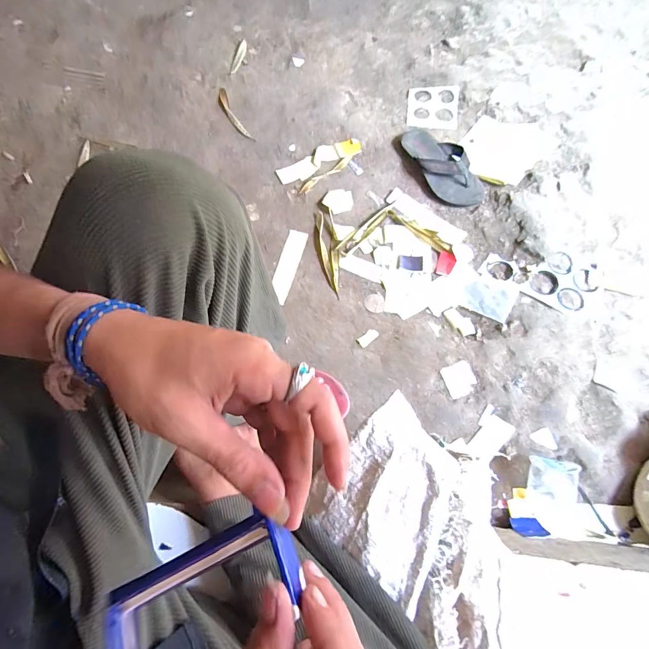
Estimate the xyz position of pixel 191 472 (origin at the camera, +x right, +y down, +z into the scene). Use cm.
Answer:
(-18.9, 21.1, 52.2)

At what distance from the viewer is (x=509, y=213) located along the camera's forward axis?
33.46 inches

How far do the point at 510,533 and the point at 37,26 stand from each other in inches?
64.61

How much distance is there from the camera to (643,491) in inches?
23.85

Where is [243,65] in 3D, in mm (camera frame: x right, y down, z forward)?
(-229, -733, 1033)

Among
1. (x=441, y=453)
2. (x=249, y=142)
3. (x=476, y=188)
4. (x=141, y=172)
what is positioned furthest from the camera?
(x=249, y=142)

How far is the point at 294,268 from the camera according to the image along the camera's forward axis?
82.8 centimetres

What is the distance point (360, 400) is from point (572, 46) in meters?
1.16

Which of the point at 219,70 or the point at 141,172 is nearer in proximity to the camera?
the point at 141,172

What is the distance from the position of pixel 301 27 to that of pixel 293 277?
82.8 cm

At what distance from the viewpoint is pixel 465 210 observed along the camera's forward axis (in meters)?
0.88

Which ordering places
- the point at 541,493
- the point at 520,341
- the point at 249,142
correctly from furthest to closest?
the point at 249,142
the point at 520,341
the point at 541,493

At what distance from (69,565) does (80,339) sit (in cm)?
24.1

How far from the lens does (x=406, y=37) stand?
1.08m

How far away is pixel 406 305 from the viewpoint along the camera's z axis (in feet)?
2.63

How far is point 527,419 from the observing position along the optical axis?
66.8 centimetres

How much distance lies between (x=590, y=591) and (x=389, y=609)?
29.7 cm

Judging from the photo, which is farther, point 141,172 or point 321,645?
point 141,172

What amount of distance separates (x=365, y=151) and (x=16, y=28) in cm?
102.6

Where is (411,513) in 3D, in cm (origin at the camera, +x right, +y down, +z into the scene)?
(10.6, 23.1, 44.6)

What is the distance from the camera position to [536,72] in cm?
100.2

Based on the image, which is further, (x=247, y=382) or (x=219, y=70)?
(x=219, y=70)

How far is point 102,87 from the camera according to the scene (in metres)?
0.98
